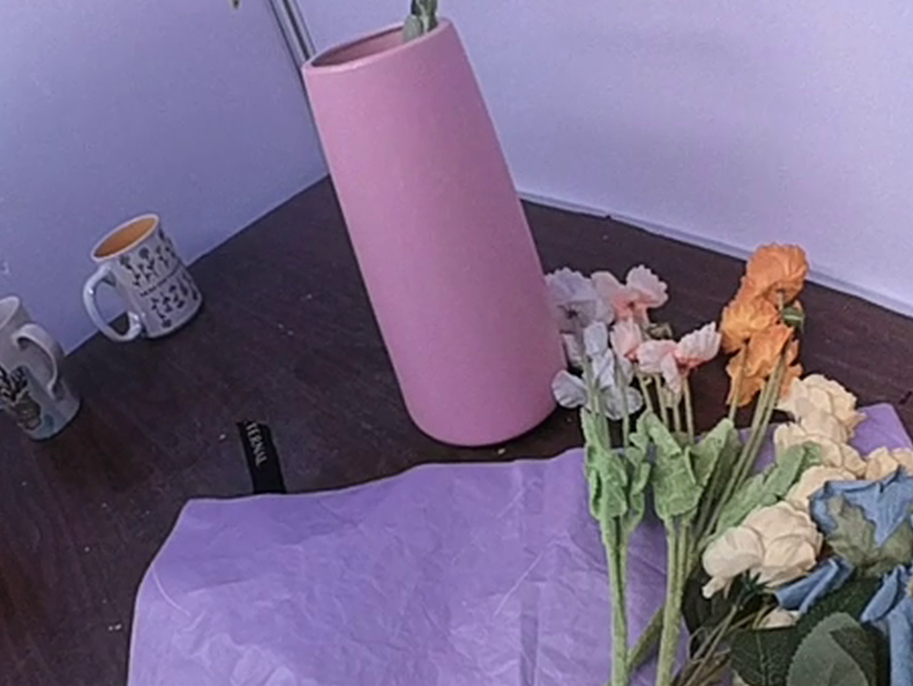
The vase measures 104 millimeters across.
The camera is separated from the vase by 360 millimeters.
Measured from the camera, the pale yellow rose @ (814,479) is 317 millimeters away.
